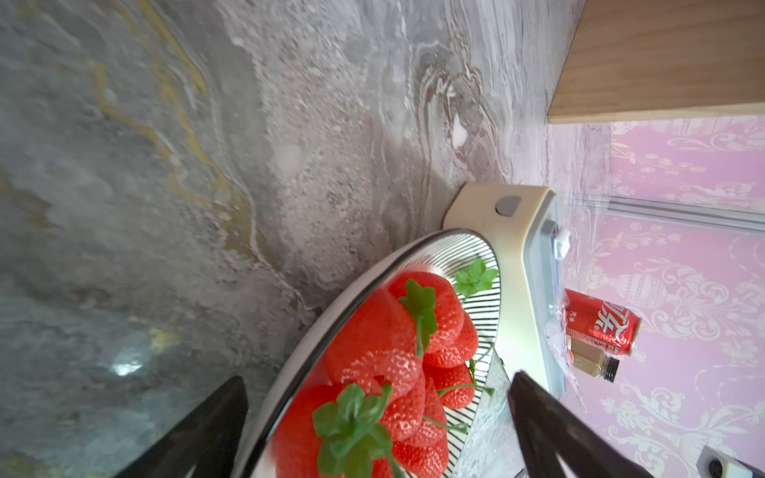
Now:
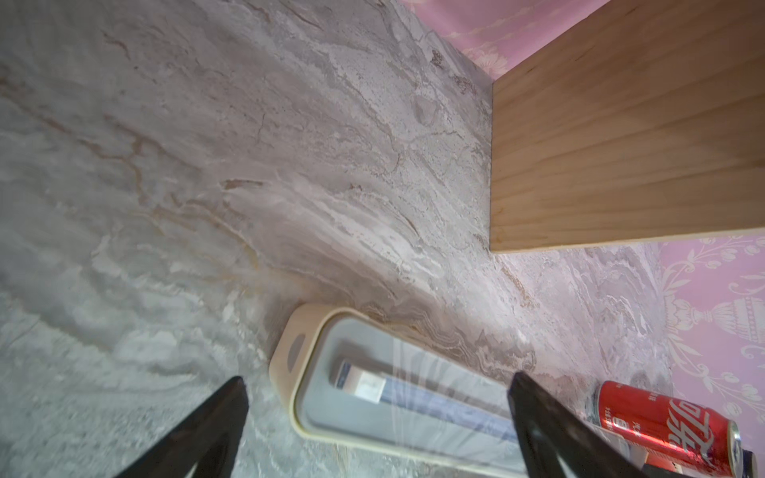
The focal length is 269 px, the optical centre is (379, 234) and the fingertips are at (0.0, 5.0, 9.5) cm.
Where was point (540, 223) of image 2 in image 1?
[615, 92]
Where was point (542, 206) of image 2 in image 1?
[624, 77]
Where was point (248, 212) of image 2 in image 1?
out of view
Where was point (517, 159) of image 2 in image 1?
[607, 33]
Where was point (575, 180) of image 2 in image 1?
[670, 53]
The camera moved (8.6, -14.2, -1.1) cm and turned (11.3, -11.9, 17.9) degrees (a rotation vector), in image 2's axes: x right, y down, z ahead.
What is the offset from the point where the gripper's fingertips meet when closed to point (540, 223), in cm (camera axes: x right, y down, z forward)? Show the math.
In image 1: (615, 92)
Lens distortion: small
With the camera's turn undone = (615, 92) rotated by (-11.3, 11.9, -17.9) degrees = (640, 55)
Parallax in y = 55 - 223 = -168 px
Pixels from centre = 55 - 234 = -179 px
Depth = (focal length * move down - pixels from centre * move ahead) / parallax = (269 * (-14.2) - (-179) * (-1.1)) / (-168) = (-3819.8 - 196.9) / (-168) = -4016.7 / (-168) = 23.9 cm
Right of the camera = (x - centre x) * depth / focal length = (540 - 379) * 23.9 / 269 = 14.3 cm
Down from the camera = (y - centre y) * depth / focal length = (223 - 234) * 23.9 / 269 = -1.0 cm
Offset = (right, down, depth) - fingertips = (14.3, -1.0, 23.9) - (0.0, 5.0, 9.5) = (14.3, -6.0, 14.4) cm
Between the fingers? no
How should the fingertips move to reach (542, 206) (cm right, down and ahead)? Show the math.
In image 1: (624, 77)
Lens distortion: small
With the camera's turn undone = (624, 77) rotated by (-11.3, 11.9, -17.9) degrees = (642, 38)
Parallax in y = 38 - 206 = -168 px
Pixels from centre = 38 - 234 = -196 px
Depth = (focal length * move down - pixels from centre * move ahead) / parallax = (269 * (-14.2) - (-196) * (-1.1)) / (-168) = (-3819.8 - 215.6) / (-168) = -4035.4 / (-168) = 24.0 cm
Right of the camera: about 14.6 cm
Down from the camera: about -2.3 cm
Offset = (right, down, depth) - fingertips = (14.6, -2.3, 24.0) - (0.0, 5.0, 9.5) = (14.6, -7.3, 14.5) cm
Between the fingers? no
